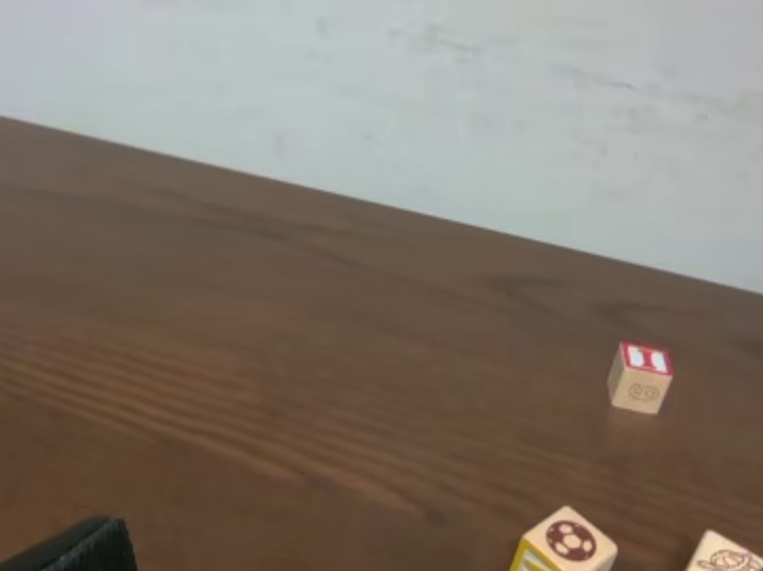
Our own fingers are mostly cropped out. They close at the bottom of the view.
How far must the arm move sideways so the gripper is aligned with the block near (568, 553), in m? No need to be exact.
right by 0.05 m
Is the gripper going to be short of the block near (568, 553) even after moving 0.3 m in the direction it points?
no
